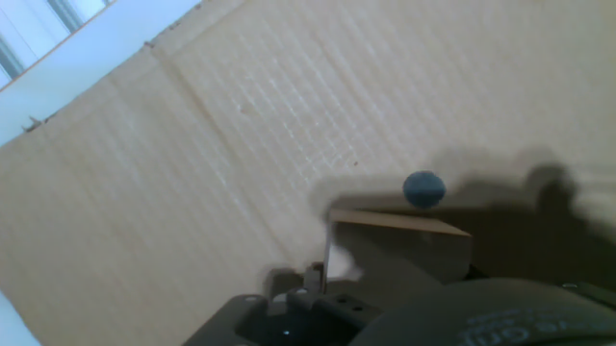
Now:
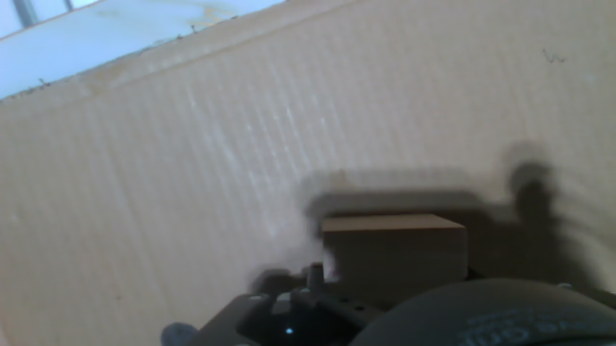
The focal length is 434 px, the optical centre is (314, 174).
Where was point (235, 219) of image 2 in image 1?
[444, 61]
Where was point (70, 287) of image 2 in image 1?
[308, 165]
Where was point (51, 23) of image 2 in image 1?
out of view
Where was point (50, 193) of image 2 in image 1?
[266, 82]
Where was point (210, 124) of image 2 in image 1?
out of view
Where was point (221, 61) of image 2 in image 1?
out of view
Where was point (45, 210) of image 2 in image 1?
[266, 100]
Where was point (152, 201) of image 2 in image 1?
[361, 64]
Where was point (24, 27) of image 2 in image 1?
out of view
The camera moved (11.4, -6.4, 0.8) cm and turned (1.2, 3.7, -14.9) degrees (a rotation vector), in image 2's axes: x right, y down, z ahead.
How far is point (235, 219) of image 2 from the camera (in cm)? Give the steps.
In image 1: (444, 61)
Lens distortion: small
Corrected for the turn = (444, 61) rotated by (-1.2, -3.7, 14.9) degrees = (437, 105)
Parallax in x = 437 − 235 = 202 px
Pixels from centre = 437 − 314 = 123 px
Depth = (focal length × move right − pixels from centre × move ahead) / parallax = (434 × 11.4 − 123 × 0.8) / 202 = (4947.6 − 98.4) / 202 = 4849.2 / 202 = 24.0 cm
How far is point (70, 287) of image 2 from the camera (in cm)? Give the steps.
In image 1: (308, 165)
Lens distortion: small
Corrected for the turn = (308, 165) rotated by (-1.2, -3.7, 14.9) degrees = (282, 169)
Parallax in x = 282 − 70 = 212 px
Pixels from centre = 282 − 314 = -32 px
Depth = (focal length × move right − pixels from centre × move ahead) / parallax = (434 × 11.4 − (-32) × 0.8) / 212 = (4947.6 − (-25.6)) / 212 = 4973.2 / 212 = 23.5 cm
